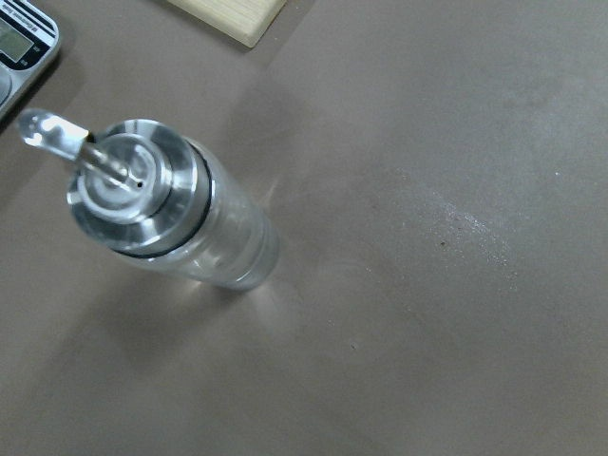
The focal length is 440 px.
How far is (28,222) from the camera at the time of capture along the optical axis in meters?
0.344

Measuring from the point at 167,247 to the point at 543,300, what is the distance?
9.99 inches

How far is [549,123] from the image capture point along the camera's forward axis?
0.318 metres

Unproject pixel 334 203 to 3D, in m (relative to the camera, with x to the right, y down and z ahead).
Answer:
(0.022, -0.017, 0.323)

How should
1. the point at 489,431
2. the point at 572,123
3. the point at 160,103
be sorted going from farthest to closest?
1. the point at 160,103
2. the point at 572,123
3. the point at 489,431

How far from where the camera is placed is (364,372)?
300 millimetres

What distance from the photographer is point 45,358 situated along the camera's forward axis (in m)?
0.323

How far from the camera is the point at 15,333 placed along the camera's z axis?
329 mm

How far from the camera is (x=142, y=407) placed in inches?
12.21

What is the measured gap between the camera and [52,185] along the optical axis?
1.139 ft

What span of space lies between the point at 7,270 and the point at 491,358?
362 millimetres

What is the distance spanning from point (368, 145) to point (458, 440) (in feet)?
0.694

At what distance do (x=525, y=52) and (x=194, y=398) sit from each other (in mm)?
351

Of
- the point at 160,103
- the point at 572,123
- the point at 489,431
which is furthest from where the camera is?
the point at 160,103

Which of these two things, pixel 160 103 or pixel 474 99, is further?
pixel 160 103

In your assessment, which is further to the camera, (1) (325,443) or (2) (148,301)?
(2) (148,301)

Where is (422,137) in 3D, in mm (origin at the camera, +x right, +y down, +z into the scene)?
(87, -66, 325)

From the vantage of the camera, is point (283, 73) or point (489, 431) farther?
point (283, 73)

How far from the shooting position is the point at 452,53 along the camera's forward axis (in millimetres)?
335

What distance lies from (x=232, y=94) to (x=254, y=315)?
17.2 cm

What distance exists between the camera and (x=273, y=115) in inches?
13.37

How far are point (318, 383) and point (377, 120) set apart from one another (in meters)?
0.196

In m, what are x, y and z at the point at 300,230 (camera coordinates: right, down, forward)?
(-0.003, 0.003, 0.322)
